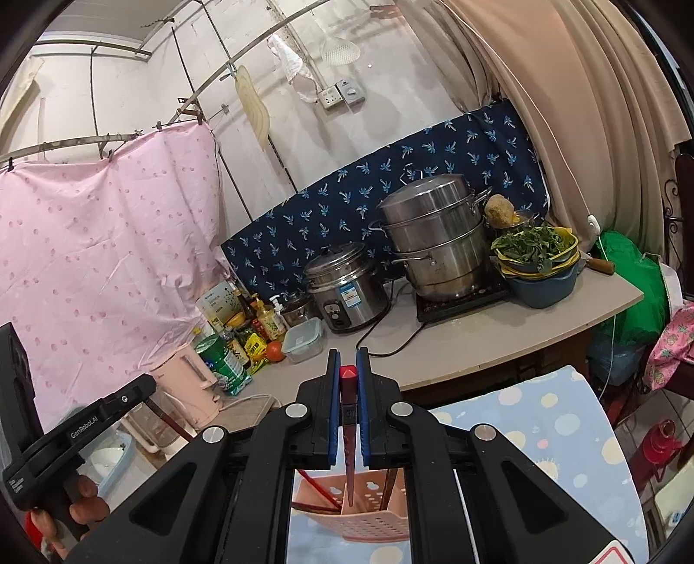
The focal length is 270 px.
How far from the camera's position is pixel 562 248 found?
0.469 meters

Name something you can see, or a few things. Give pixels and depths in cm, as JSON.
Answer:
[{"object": "blue cloth", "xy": [542, 430], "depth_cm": 32.3}]

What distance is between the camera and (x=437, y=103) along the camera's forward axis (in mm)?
883

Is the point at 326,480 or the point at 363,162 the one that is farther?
the point at 363,162

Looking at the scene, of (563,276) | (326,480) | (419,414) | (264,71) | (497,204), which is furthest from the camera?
(264,71)

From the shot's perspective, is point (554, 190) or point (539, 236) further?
point (554, 190)

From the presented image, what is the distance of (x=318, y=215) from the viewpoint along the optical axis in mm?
1072

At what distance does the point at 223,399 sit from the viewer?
83.5cm

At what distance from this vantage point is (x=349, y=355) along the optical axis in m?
0.806

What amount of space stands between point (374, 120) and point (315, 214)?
48.3cm

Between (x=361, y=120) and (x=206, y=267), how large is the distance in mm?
956

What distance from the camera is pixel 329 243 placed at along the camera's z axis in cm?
111.8

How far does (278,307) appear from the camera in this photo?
120.7 centimetres

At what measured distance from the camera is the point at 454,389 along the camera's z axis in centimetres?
63.7

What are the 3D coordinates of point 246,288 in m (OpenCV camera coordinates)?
(-0.532, -0.016, 1.322)

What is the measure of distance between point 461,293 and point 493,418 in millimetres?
378

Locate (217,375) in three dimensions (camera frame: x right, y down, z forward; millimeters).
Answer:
(-459, 292, 827)

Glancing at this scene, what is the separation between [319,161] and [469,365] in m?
1.004
